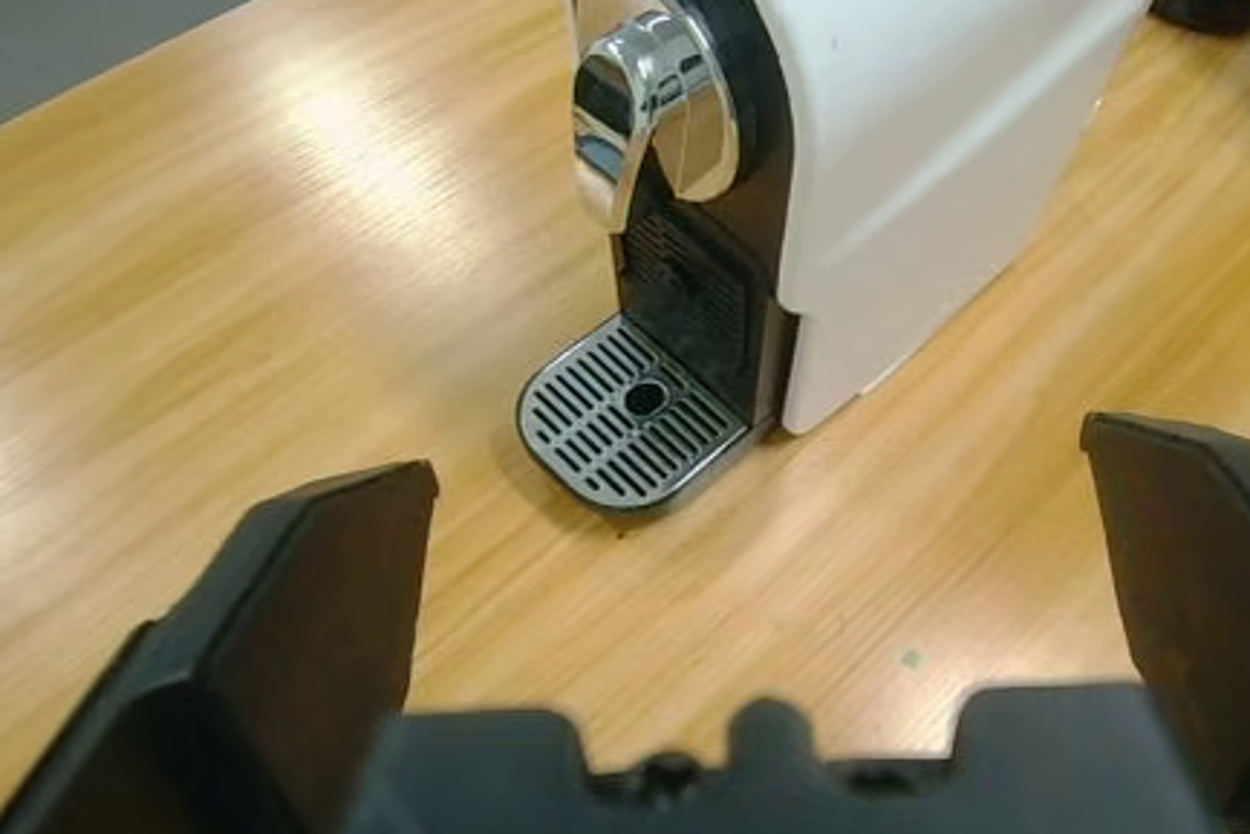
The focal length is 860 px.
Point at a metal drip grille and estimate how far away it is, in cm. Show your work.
Pixel: (613, 414)
Edge pixels: (563, 482), (677, 368)
Span in the image = √((677 − 563)² + (482 − 368)²) = 161 px
Actual span ≈ 7.2 cm
Depth = focal length × actual span ÷ span in the image = 860 × 7.2 ÷ 161 = 38.5 cm
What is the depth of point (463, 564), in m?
0.360
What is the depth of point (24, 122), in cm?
44.3
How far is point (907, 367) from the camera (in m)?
0.417
